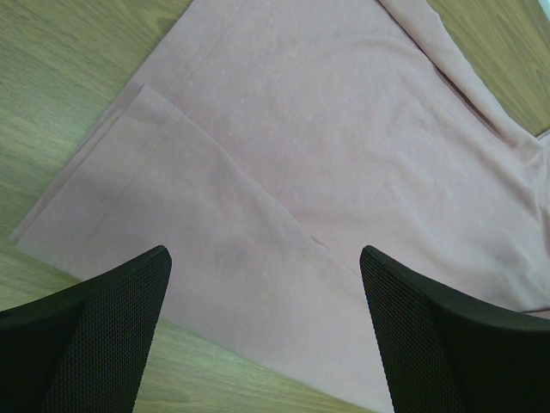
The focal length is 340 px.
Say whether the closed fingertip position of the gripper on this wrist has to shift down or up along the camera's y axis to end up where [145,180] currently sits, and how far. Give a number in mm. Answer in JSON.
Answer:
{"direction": "up", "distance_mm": 37}

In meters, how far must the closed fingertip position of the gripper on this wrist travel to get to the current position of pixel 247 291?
0.102

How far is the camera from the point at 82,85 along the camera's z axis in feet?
0.607

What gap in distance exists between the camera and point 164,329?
217mm

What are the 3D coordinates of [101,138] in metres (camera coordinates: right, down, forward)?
(-0.100, -0.041, 0.191)

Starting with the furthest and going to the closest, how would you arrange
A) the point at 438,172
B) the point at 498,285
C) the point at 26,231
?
the point at 498,285, the point at 438,172, the point at 26,231

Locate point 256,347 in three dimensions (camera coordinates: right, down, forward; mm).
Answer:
(-15, 101, 250)

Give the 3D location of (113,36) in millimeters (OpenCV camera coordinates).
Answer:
(-94, -99, 190)

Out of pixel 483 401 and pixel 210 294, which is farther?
pixel 210 294

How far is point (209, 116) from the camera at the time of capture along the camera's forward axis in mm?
220

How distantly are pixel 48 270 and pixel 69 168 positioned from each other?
0.190 ft

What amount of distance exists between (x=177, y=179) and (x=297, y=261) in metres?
0.110

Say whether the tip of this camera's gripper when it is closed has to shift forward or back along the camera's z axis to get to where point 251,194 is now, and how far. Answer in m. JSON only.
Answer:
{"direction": "forward", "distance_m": 0.089}

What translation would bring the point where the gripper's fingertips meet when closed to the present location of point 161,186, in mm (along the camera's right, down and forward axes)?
(-66, -34, 59)

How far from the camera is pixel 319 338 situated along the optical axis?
27.7cm

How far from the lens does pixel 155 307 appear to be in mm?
132

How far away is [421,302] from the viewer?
0.284 feet

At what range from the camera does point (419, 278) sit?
0.103 m

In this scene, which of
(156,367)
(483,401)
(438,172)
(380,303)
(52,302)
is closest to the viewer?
(483,401)

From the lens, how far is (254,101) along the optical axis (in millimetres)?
234

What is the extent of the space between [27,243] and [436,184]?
333 millimetres

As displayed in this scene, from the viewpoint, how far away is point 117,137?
194 mm

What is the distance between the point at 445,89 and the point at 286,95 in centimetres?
18.2

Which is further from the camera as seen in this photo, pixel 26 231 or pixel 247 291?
pixel 247 291

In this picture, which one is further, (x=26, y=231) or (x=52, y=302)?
(x=26, y=231)

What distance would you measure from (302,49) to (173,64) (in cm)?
9.8

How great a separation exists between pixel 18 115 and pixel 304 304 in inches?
8.67
